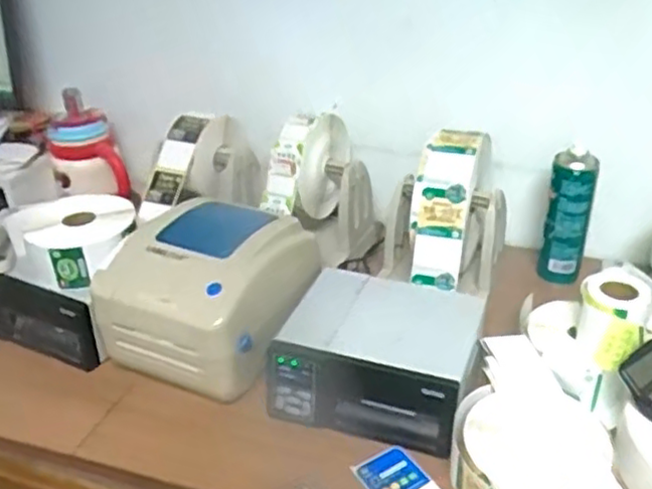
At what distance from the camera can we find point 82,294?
0.867 metres

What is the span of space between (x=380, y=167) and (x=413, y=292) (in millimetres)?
489

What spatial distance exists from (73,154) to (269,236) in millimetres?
533

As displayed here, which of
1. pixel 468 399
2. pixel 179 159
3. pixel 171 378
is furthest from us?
pixel 179 159

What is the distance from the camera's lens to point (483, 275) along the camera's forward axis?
987 millimetres

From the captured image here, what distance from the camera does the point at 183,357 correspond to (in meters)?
0.808

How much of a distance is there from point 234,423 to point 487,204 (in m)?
0.455

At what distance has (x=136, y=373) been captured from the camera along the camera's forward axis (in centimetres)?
87.2

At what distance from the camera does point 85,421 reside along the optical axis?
0.829 meters

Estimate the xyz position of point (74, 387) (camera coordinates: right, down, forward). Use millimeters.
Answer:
(-311, 178, 877)

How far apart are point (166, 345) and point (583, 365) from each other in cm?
48.6

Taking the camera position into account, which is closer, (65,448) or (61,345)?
(65,448)

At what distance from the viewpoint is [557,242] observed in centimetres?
102.4

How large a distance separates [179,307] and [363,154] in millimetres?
578

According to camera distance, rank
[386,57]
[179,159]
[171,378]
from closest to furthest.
[171,378] < [179,159] < [386,57]

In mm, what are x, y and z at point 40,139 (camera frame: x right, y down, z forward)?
(-514, -190, 1281)

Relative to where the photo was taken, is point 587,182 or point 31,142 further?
point 31,142

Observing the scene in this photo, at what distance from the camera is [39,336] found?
94.0 cm

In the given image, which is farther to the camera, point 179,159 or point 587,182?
point 179,159

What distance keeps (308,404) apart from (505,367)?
9.17 inches

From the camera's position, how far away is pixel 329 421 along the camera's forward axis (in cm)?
79.2

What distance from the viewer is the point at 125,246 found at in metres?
0.855

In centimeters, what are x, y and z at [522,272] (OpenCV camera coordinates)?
(33.1, 4.7, 114.4)
